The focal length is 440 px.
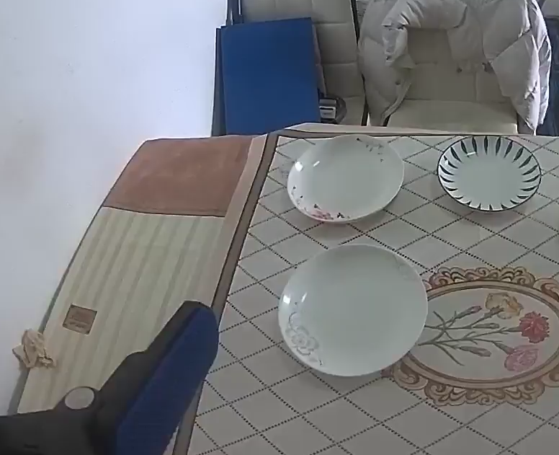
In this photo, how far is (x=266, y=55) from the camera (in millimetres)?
1238

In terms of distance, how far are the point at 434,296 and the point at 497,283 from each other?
93mm

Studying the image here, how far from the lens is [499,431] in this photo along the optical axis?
1.458ft

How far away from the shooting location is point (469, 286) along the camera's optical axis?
575mm

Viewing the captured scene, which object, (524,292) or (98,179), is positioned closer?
(524,292)

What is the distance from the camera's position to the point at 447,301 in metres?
0.57

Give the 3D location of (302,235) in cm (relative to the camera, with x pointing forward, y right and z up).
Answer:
(71.6, 3.6, -1.3)

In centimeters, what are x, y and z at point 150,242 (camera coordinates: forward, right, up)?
(79.9, -24.2, -3.2)

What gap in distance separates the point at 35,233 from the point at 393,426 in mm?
671

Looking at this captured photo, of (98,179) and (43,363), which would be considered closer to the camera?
(43,363)

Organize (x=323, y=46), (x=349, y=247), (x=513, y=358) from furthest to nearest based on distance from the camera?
(x=323, y=46) > (x=349, y=247) > (x=513, y=358)

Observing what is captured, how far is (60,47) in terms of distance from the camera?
720mm

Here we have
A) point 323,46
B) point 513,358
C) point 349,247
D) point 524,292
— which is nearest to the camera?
point 513,358

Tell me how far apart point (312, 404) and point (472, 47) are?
103.8cm

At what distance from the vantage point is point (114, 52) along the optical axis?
0.87 metres

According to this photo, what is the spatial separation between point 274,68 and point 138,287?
0.79 m

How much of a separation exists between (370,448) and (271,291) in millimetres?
275

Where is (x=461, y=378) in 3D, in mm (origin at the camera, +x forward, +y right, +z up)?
(501, 218, -197)

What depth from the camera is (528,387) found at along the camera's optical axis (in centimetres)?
46.3

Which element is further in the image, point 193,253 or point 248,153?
point 248,153

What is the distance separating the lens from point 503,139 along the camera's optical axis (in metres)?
0.71

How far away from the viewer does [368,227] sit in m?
0.69

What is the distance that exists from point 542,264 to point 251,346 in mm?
437
